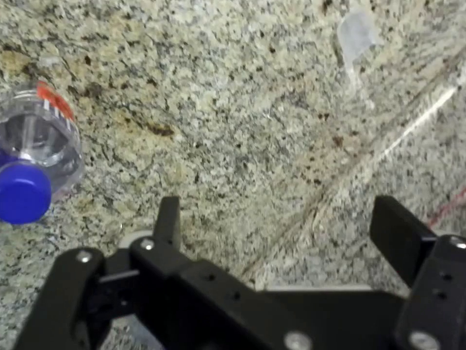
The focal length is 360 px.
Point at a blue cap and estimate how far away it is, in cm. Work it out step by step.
Position in the image: (21, 183)
Edges: (20, 163), (20, 223)
Size in pixels = 223 − 163 = 60 px
Physical size ≈ 3.4 cm
Distance = focal length × physical size ÷ size in pixels = 360 × 3.4 ÷ 60 = 20.4 cm
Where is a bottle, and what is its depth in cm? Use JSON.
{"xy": [21, 151], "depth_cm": 22.9}
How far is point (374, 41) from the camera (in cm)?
45.1
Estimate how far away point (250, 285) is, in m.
0.395
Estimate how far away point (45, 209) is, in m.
0.202
